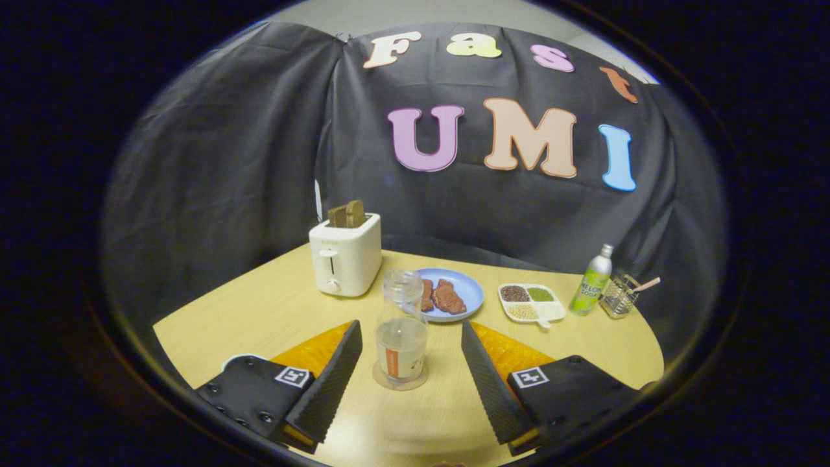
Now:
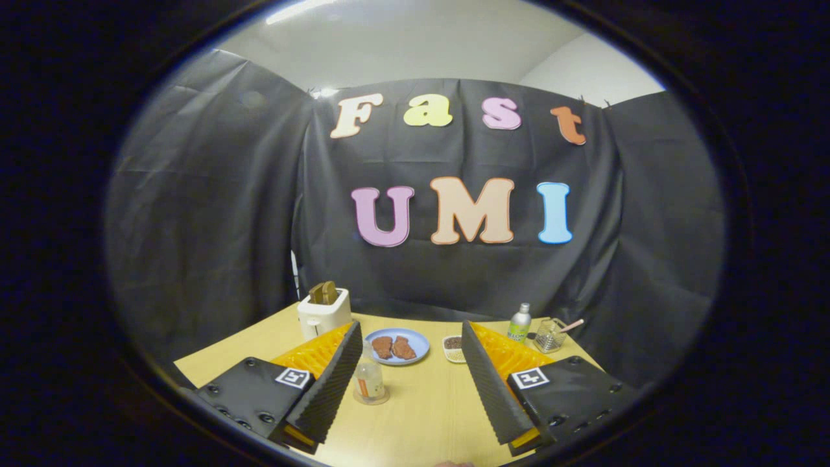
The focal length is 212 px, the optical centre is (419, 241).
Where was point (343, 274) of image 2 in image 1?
[374, 203]
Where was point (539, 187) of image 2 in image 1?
[602, 127]
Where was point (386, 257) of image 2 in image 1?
[426, 186]
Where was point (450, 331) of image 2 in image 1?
[505, 277]
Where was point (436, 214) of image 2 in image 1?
[491, 135]
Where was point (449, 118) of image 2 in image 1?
[497, 52]
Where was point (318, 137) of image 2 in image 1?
[349, 69]
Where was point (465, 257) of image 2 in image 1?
[521, 190]
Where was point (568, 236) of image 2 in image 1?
[632, 185]
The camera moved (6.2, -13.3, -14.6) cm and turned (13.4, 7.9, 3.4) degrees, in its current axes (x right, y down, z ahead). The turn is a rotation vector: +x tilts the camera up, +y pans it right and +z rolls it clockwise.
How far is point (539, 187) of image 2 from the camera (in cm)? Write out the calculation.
Match in image 1: (602, 127)
Lens distortion: too large to triangulate
Estimated depth ≈ 74.8 cm
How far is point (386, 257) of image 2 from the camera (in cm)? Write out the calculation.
Match in image 1: (426, 186)
Lens distortion: too large to triangulate
Estimated depth ≈ 94.8 cm
